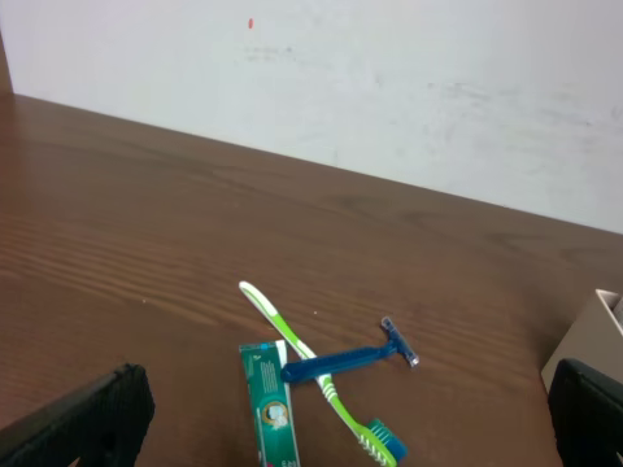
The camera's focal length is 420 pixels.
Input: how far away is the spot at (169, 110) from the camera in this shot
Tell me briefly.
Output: The depth is 63 cm.
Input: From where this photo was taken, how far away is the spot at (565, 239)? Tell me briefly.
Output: Around 54 cm.
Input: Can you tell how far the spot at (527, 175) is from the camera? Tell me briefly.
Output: Depth: 57 cm.
